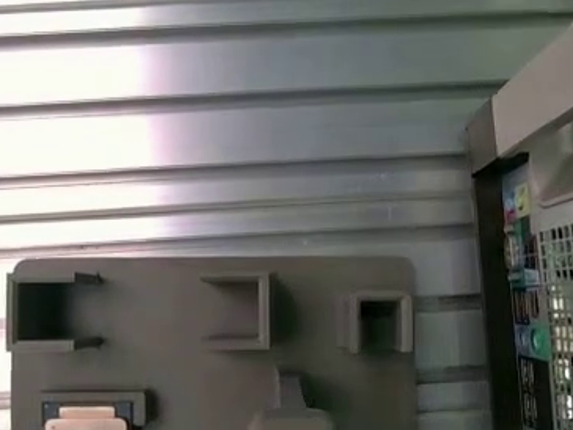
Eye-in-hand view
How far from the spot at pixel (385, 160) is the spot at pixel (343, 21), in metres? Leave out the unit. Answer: 0.083
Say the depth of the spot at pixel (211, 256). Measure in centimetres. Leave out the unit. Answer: 34.1
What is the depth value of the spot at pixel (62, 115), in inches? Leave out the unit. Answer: 14.0
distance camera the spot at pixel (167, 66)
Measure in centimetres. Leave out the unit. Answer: 35.9
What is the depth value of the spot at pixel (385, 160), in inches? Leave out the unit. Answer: 13.9
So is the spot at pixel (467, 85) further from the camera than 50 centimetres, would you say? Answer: nope
